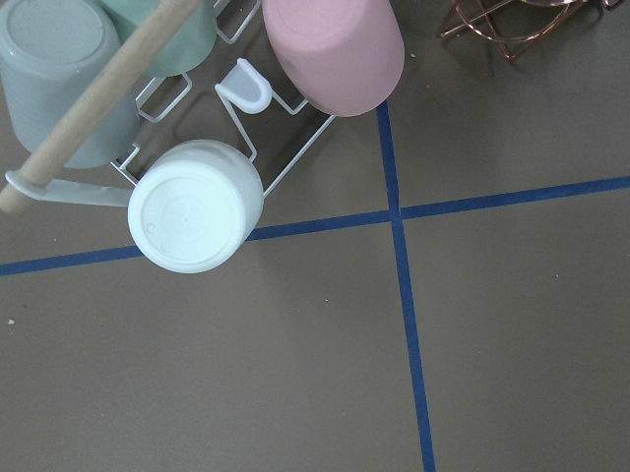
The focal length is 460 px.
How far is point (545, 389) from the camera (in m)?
0.38
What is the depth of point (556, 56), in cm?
36.8
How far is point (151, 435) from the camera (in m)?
0.40
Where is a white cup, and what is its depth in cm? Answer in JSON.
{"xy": [195, 219], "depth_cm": 22.6}
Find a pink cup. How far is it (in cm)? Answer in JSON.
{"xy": [334, 50], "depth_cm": 22.5}
